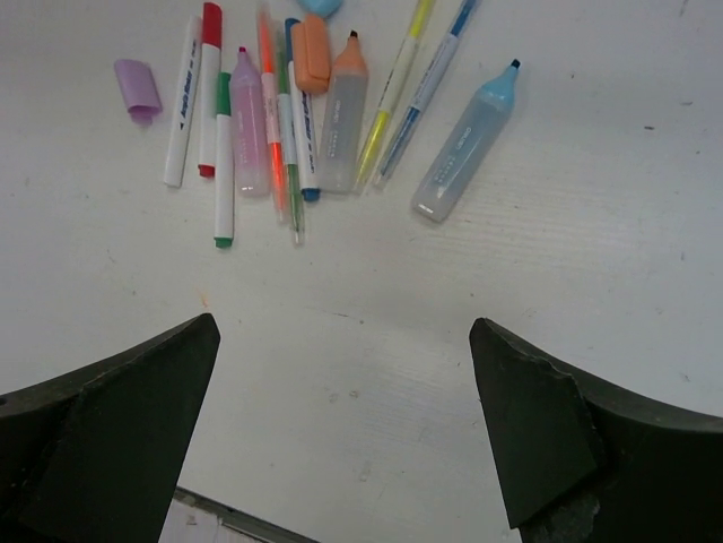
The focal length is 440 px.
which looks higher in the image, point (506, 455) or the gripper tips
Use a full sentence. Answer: The gripper tips are higher in the image.
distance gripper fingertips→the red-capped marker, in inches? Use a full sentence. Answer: The distance from the fingertips to the red-capped marker is 10.0 inches.
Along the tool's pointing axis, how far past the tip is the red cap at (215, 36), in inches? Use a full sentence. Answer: The axial distance from the jaws to the red cap at (215, 36) is 9.9 inches.
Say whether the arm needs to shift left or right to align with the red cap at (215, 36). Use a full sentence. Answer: Relative to my fingers, the red cap at (215, 36) is on my left.
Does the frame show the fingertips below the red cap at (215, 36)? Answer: Yes.
